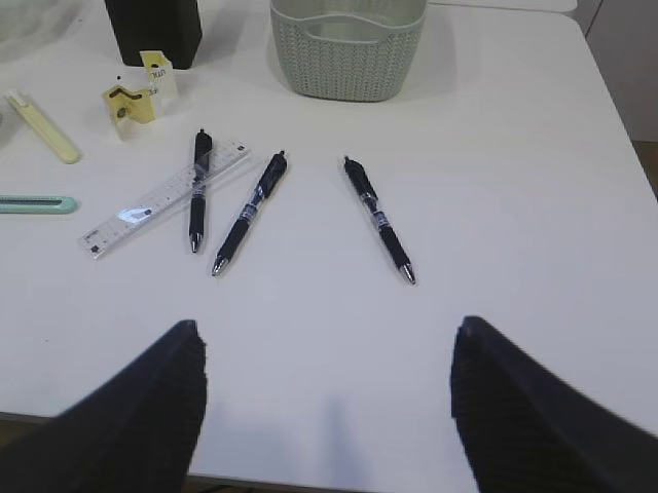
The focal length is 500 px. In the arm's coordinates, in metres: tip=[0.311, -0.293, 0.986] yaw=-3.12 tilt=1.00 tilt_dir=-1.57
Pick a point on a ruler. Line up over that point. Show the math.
Ruler: pixel (166, 198)
Spot straight below the gripper: (307, 468)
Error right in the picture ≈ -0.122 m
Error up in the picture ≈ 0.214 m
Picture right, in the arm's axes = (cos(yaw), sin(yaw)) = (cos(-3.12), sin(-3.12)) = (-1.000, -0.022)
Picture up, in the arm's axes = (-sin(yaw), cos(yaw)) = (0.022, -1.000)
Move = error right × picture right + error up × picture up = -0.122 × (-1.000, -0.022) + 0.214 × (0.022, -1.000) = (0.127, -0.211) m
New position = tip + move = (0.311, -0.293) + (0.127, -0.211) = (0.438, -0.504) m
Distance to move = √(0.127² + (-0.211)²) = 0.246 m
Lined up before the move (within 0.02 m)? 0.246 ≥ 0.02, so no
